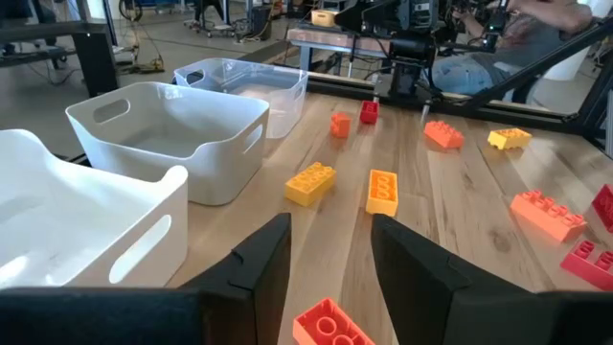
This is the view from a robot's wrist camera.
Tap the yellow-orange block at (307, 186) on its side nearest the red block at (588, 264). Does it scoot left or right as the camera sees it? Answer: left
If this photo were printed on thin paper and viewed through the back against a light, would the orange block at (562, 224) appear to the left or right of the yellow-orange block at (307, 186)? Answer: left
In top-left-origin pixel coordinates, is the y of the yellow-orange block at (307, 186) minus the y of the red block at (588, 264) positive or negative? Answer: negative
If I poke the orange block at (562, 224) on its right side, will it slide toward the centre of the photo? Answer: yes
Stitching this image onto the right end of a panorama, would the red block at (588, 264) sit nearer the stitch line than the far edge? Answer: no
